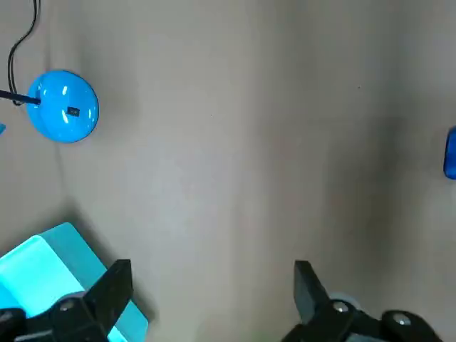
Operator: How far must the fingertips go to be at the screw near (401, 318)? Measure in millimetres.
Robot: 93 mm
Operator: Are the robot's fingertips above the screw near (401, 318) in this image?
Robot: yes
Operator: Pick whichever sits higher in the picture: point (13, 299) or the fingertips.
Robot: the fingertips
